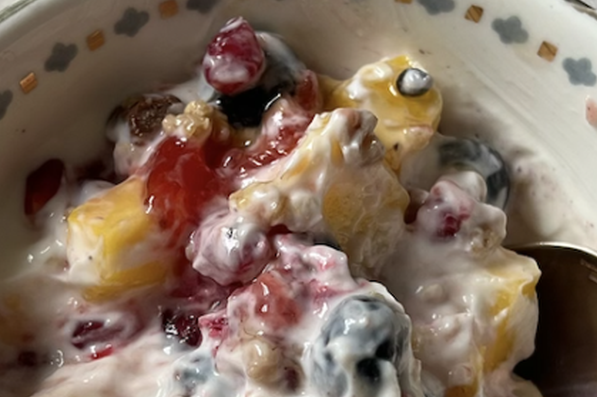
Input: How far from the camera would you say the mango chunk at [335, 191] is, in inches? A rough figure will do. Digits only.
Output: 13
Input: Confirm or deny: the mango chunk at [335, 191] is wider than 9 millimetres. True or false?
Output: True
